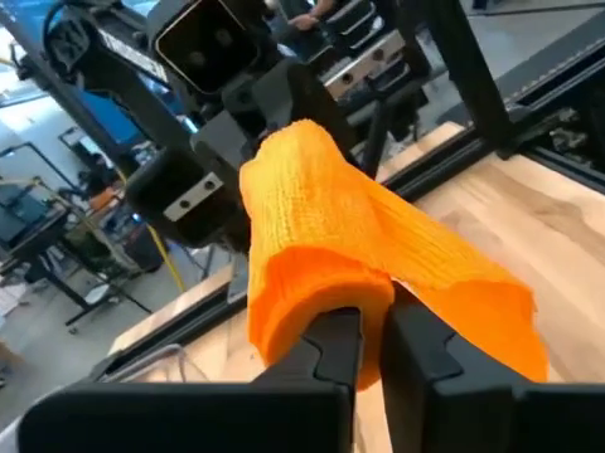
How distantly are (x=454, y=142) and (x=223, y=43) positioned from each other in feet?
1.408

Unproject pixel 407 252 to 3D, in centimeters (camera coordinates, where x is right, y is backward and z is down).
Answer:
(2.8, -10.8, 0.7)

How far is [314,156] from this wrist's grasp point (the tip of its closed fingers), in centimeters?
5.0

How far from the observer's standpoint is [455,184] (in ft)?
1.732

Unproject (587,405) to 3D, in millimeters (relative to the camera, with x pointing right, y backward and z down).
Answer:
(24, -32, 15)

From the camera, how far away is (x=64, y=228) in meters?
3.660

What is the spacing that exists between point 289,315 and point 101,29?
0.431 metres

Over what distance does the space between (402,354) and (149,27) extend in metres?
0.231

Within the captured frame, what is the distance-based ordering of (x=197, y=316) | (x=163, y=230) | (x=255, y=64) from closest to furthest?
(x=255, y=64), (x=163, y=230), (x=197, y=316)

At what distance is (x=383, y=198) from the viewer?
0.123m

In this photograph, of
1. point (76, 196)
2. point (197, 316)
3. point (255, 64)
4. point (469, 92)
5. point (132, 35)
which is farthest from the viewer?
point (76, 196)

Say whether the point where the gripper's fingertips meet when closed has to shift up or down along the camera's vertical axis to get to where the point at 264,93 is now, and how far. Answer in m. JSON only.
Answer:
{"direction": "up", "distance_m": 0.087}

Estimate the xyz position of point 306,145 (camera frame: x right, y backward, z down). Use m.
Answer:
(0.002, -0.136, -0.027)

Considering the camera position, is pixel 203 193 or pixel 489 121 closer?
pixel 203 193

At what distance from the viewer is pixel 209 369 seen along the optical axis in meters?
0.537

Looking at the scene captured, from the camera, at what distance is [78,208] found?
3.832 metres

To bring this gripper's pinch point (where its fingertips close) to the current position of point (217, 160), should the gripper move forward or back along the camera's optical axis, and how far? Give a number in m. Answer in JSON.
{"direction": "forward", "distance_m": 0.117}

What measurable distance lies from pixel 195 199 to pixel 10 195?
4210mm

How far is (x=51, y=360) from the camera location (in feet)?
12.407

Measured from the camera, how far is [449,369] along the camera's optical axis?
59 millimetres

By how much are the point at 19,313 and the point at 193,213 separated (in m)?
5.408

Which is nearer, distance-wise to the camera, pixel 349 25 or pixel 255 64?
pixel 349 25

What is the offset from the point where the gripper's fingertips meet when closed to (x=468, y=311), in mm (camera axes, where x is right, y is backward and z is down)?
(29, -3, 4)

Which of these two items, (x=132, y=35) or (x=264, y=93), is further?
(x=132, y=35)

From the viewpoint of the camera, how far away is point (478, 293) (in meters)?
0.113

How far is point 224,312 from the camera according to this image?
61.0cm

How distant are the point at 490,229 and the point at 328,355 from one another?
0.405m
